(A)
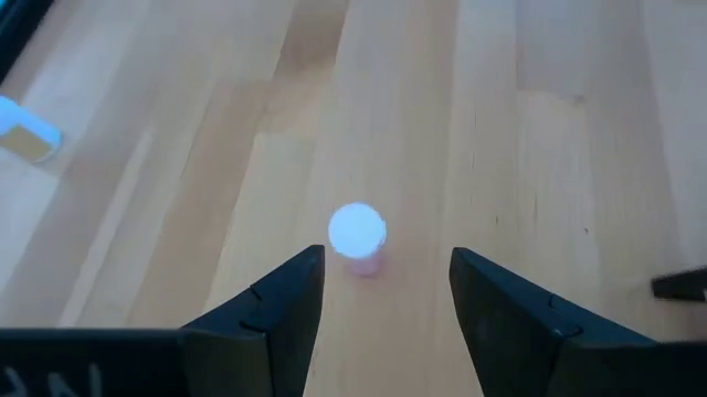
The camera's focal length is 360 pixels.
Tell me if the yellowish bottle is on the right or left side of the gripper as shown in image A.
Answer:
Left.
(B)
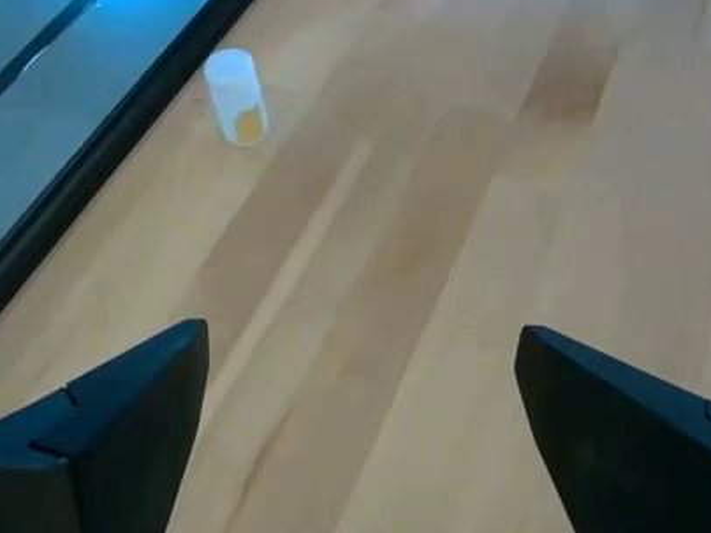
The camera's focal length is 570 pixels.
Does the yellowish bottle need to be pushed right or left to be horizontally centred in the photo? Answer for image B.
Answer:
Right.
